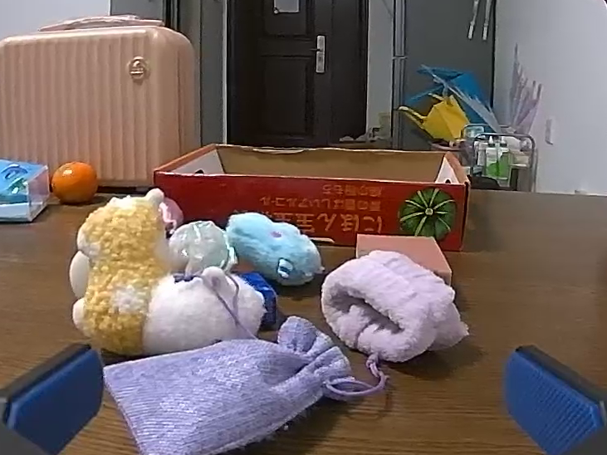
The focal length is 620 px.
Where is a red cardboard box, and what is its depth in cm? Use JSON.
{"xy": [335, 195], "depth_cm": 61.6}
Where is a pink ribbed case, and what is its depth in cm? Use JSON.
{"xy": [99, 90], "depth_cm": 83.0}
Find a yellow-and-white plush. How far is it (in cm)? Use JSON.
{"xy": [131, 308], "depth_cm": 36.0}
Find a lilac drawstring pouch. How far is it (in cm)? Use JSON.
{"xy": [219, 398], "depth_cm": 27.4}
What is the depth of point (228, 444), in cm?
26.5
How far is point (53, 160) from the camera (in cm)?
86.0
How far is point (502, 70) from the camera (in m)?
2.96
